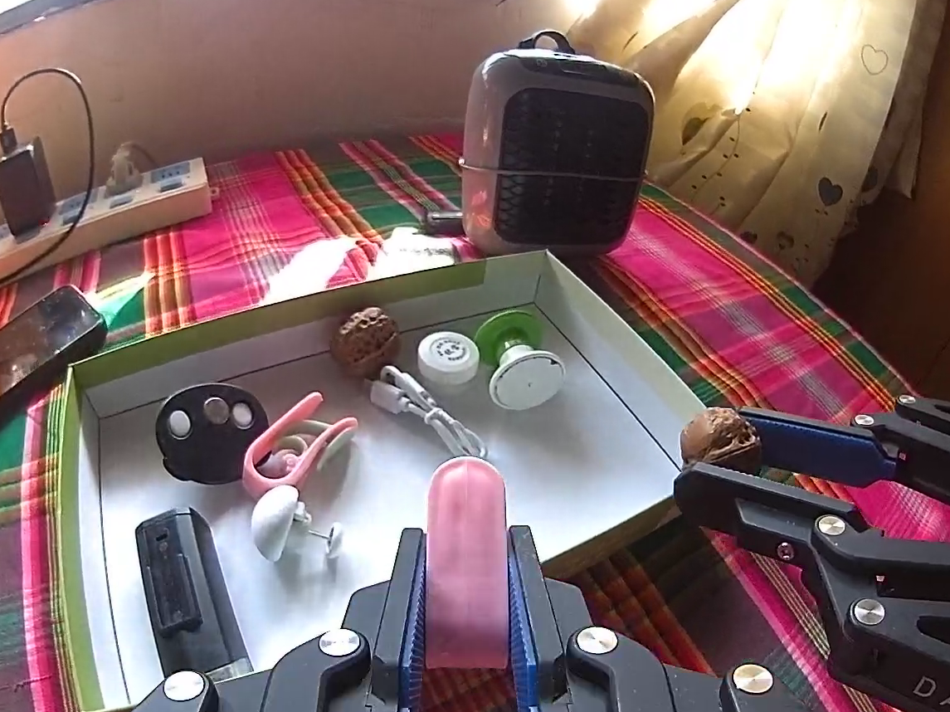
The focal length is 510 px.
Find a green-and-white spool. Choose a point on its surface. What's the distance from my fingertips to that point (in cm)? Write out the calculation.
Where the fingertips would meet: pixel (462, 546), depth ≈ 13.1 cm
Green-and-white spool: pixel (519, 363), depth ≈ 20.6 cm
Ahead = object depth - fingertip depth = 20.6 - 13.1 = 7.5 cm
Right of the fingertips ≈ 2.3 cm
Down from the fingertips ≈ -5.5 cm
Distance = √(ahead² + right² + down²) = √(7.5² + 2.3² + (-5.5)²) = 9.6 cm
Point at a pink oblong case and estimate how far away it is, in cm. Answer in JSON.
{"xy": [465, 558], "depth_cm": 10.5}
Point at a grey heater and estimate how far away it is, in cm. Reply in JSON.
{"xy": [557, 168], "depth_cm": 27.2}
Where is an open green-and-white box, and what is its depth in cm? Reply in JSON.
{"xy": [631, 344], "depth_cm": 22.5}
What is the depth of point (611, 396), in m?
0.24
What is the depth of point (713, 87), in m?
0.50
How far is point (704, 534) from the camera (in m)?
0.20
